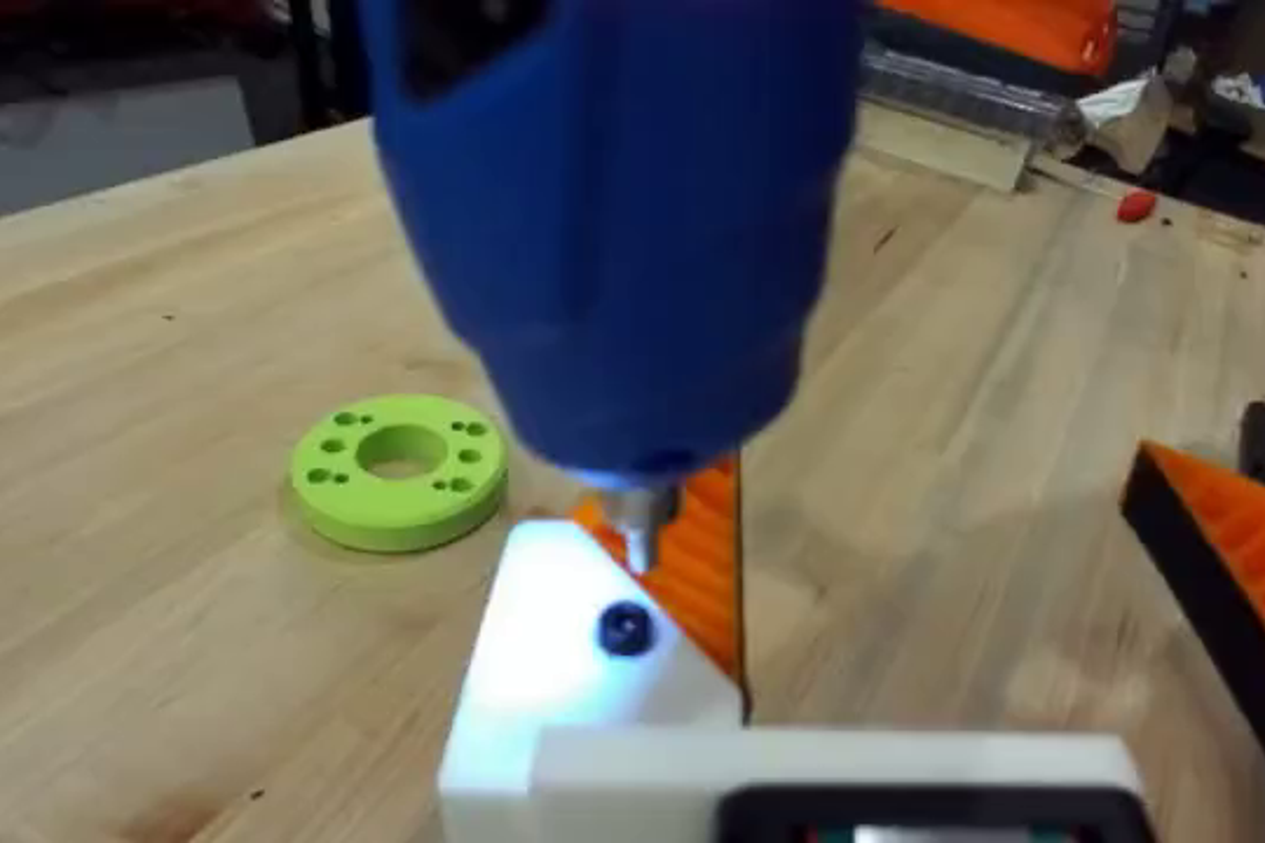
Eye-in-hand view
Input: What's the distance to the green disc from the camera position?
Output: 391 mm
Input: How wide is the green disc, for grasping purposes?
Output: 85 mm
